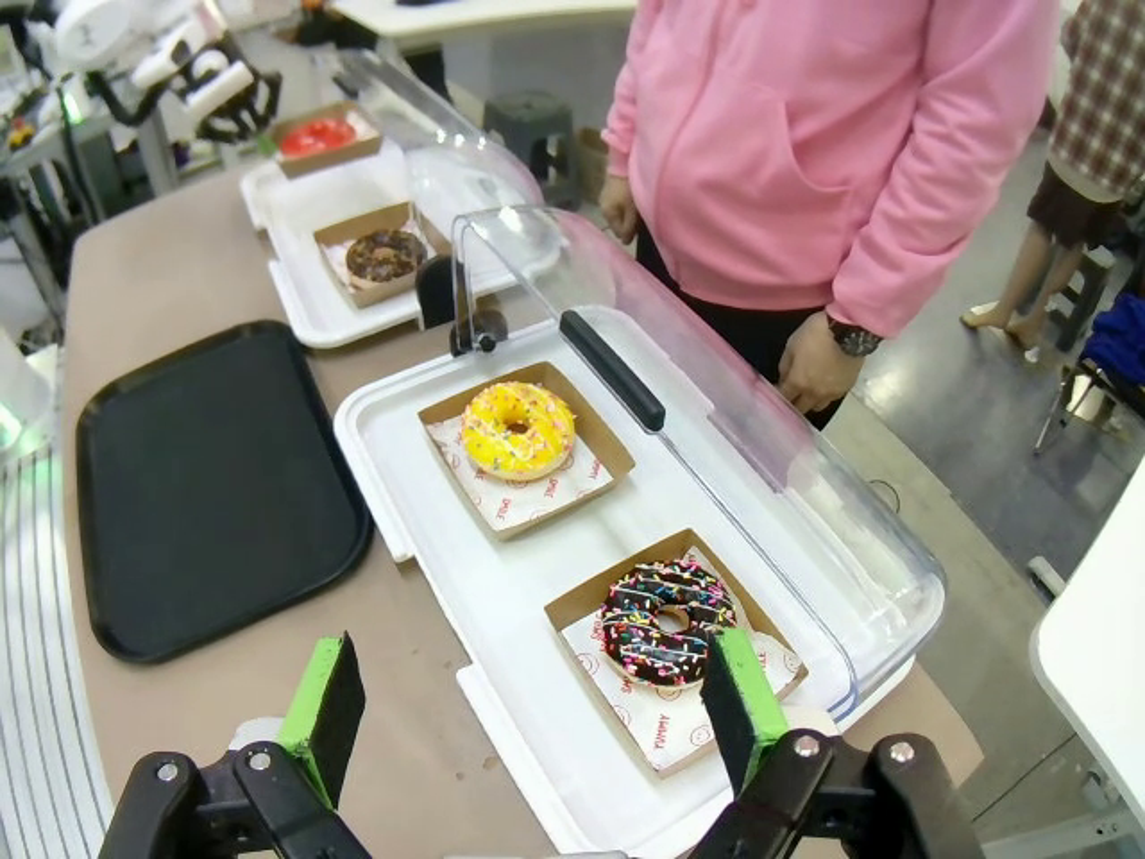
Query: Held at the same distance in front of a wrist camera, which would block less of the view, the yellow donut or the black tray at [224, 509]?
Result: the yellow donut
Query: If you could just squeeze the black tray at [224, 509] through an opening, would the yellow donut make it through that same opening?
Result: yes
